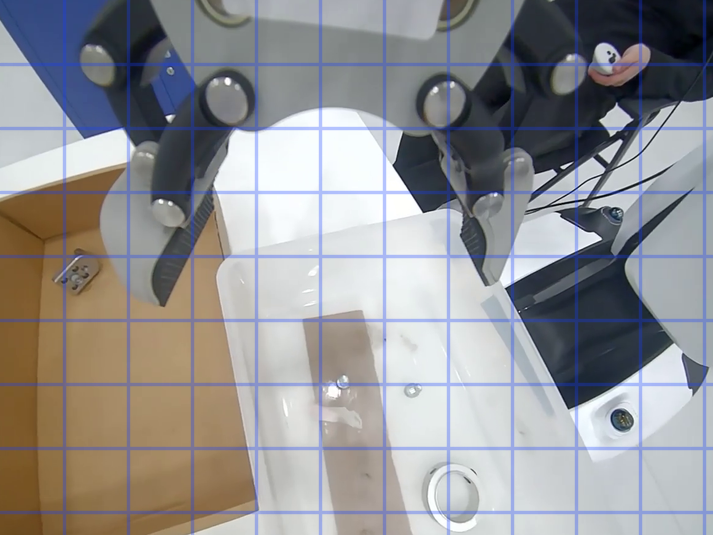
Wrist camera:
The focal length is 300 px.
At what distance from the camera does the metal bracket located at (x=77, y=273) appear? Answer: around 0.290 meters
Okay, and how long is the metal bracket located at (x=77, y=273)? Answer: around 0.042 meters
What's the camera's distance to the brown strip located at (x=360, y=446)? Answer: around 0.253 meters
